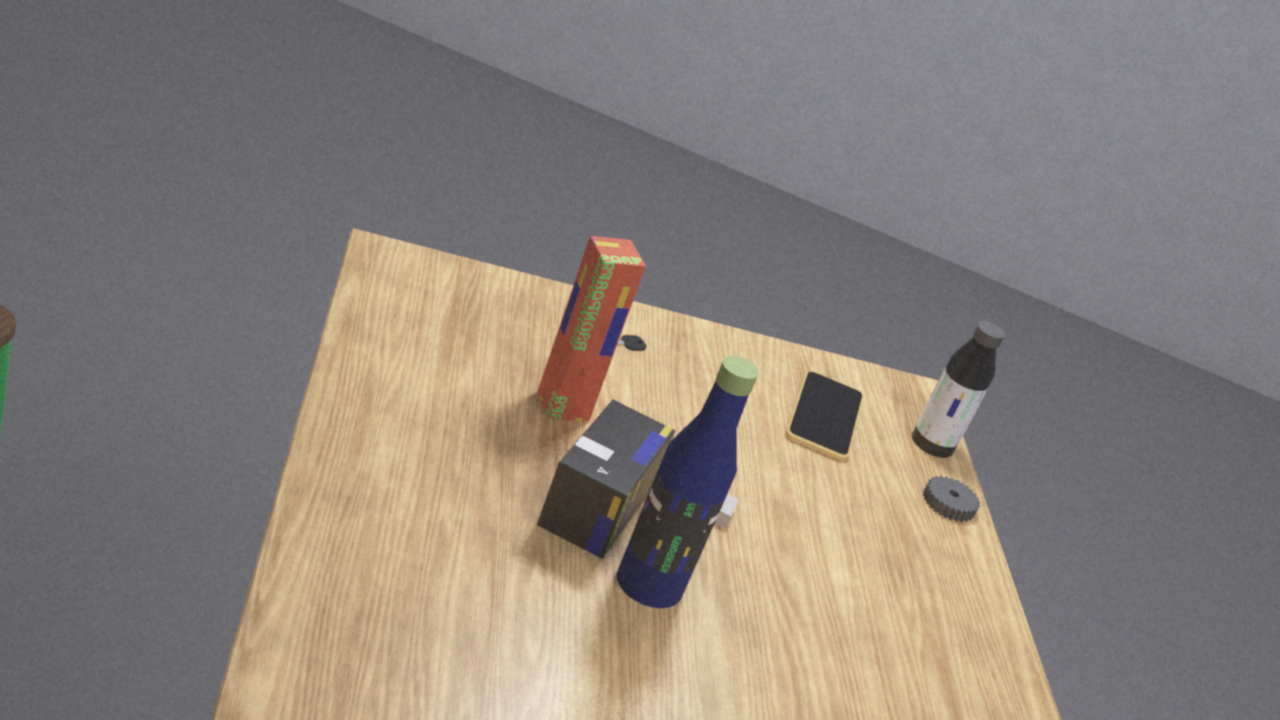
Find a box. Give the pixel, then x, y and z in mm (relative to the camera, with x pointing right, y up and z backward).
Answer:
[604, 478], at (-30, -100, -1273)

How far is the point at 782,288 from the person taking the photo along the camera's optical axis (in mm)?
3736

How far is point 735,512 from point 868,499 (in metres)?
0.163

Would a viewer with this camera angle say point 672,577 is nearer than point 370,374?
Yes

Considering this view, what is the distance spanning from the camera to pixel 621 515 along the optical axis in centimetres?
128.5

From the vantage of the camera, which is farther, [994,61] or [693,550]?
[994,61]

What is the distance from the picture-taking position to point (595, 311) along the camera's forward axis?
54.49 inches

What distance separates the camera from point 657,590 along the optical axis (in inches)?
49.55

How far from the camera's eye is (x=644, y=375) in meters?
1.564

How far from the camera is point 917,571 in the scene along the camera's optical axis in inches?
56.26

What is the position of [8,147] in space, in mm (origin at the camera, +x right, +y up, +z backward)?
(-1321, 445, -3170)

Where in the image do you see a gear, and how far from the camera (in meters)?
(951, 498), 1.527 meters

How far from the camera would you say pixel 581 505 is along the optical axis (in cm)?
128.4

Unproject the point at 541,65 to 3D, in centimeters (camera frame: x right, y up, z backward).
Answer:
(-27.7, 82.9, -426.6)

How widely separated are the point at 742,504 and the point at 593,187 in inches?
99.13

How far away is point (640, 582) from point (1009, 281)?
10.168ft

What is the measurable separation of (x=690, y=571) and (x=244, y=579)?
1.289 metres

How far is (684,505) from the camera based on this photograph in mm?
1211

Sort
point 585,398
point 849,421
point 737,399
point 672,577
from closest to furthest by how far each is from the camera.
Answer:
point 737,399 < point 672,577 < point 585,398 < point 849,421
